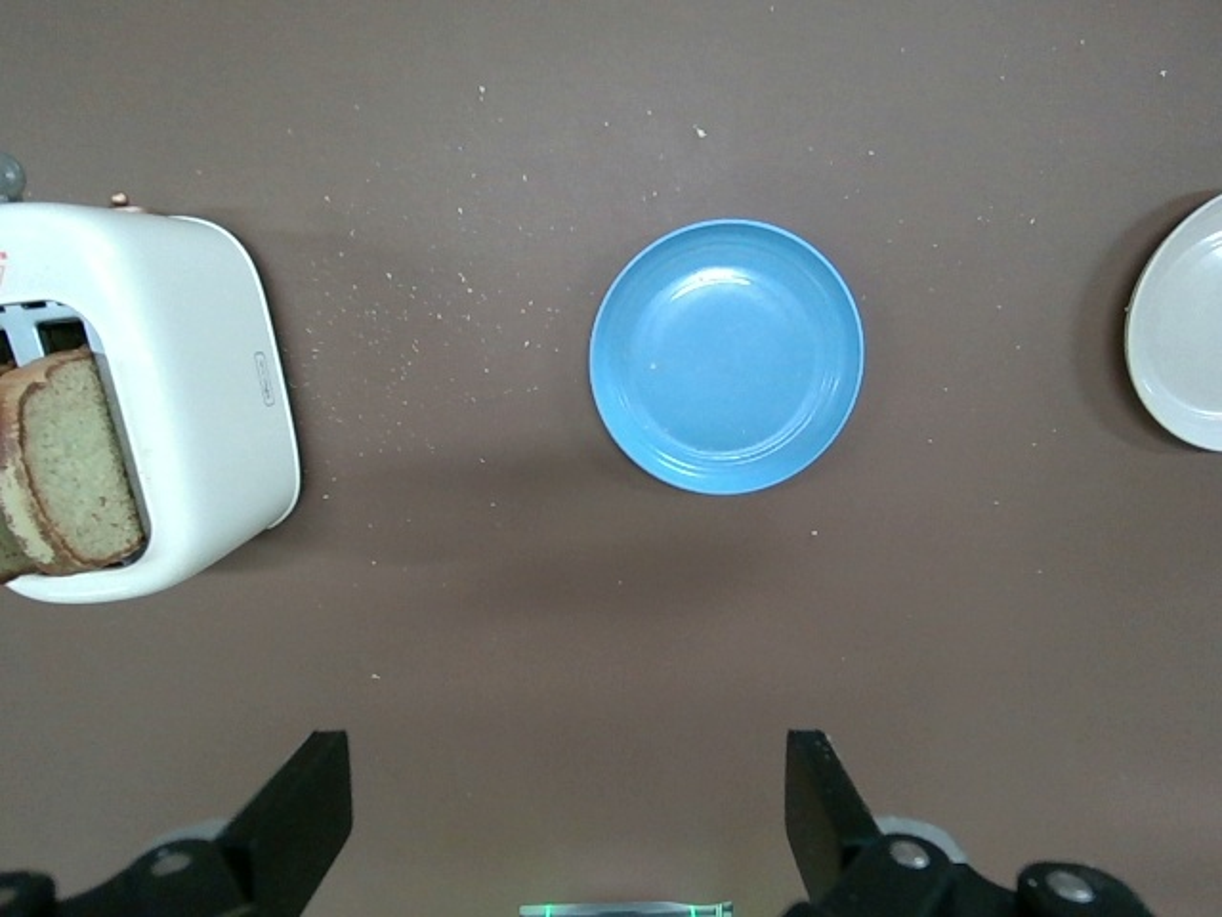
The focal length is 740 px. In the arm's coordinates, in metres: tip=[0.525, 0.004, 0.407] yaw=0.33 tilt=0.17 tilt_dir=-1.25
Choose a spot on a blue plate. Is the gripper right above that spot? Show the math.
Blue plate: pixel (728, 344)
Going straight down, the gripper lands at: (603, 413)
Offset right in the image ≈ 0.094 m
Offset up in the image ≈ 0.045 m
Image right, in the arm's axes = (cos(yaw), sin(yaw)) = (cos(0.33), sin(0.33)) = (0.946, 0.324)
Image up, in the arm's axes = (-sin(yaw), cos(yaw)) = (-0.324, 0.946)
Move = offset right × image right + offset up × image up = 0.094 × (0.946, 0.324) + 0.045 × (-0.324, 0.946) = (0.074, 0.073) m
Goal = tip + move = (0.525, 0.004) + (0.074, 0.073) = (0.599, 0.077) m
Length of the move = √(0.074² + 0.073²) = 0.104 m
Lined up (within 0.02 m)? 0.104 ≥ 0.02, so no
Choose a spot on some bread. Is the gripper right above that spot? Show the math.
Bread: pixel (65, 491)
Going straight down, the gripper lands at: (603, 413)
Offset right in the image ≈ -0.260 m
Offset up in the image ≈ 0.002 m
Image right, in the arm's axes = (cos(yaw), sin(yaw)) = (cos(0.33), sin(0.33)) = (0.946, 0.324)
Image up, in the arm's axes = (-sin(yaw), cos(yaw)) = (-0.324, 0.946)
Move = offset right × image right + offset up × image up = -0.260 × (0.946, 0.324) + 0.002 × (-0.324, 0.946) = (-0.247, -0.082) m
Goal = tip + move = (0.525, 0.004) + (-0.247, -0.082) = (0.278, -0.078) m
Length of the move = √((-0.247)² + (-0.082)²) = 0.260 m
Lined up (within 0.02 m)? 0.260 ≥ 0.02, so no
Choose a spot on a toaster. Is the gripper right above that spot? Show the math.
Toaster: pixel (159, 291)
Going straight down, the gripper lands at: (603, 413)
Offset right in the image ≈ -0.242 m
Offset up in the image ≈ 0.096 m
Image right, in the arm's axes = (cos(yaw), sin(yaw)) = (cos(0.33), sin(0.33)) = (0.946, 0.324)
Image up, in the arm's axes = (-sin(yaw), cos(yaw)) = (-0.324, 0.946)
Move = offset right × image right + offset up × image up = -0.242 × (0.946, 0.324) + 0.096 × (-0.324, 0.946) = (-0.260, 0.012) m
Goal = tip + move = (0.525, 0.004) + (-0.260, 0.012) = (0.265, 0.016) m
Length of the move = √((-0.260)² + 0.012²) = 0.260 m
Lined up (within 0.02 m)? 0.260 ≥ 0.02, so no
